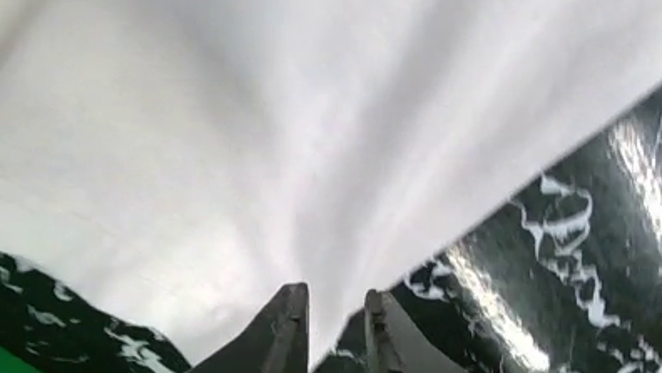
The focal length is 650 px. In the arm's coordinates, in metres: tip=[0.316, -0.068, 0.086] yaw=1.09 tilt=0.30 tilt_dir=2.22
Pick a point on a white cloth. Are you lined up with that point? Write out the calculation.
White cloth: pixel (193, 61)
Spot straight below the gripper: (311, 154)
Error right in the image ≈ -0.033 m
Error up in the image ≈ 0.035 m
Image right, in the arm's axes = (cos(yaw), sin(yaw)) = (cos(1.09), sin(1.09)) = (0.462, 0.887)
Image up, in the arm's axes = (-sin(yaw), cos(yaw)) = (-0.887, 0.462)
Move = error right × image right + error up × image up = -0.033 × (0.462, 0.887) + 0.035 × (-0.887, 0.462) = (-0.046, -0.013) m
Target = tip + move = (0.316, -0.068) + (-0.046, -0.013) = (0.270, -0.081) m
Length of the move = √((-0.046)² + (-0.013)²) = 0.048 m
Lined up (within 0.02 m)? 0.048 ≥ 0.02, so no
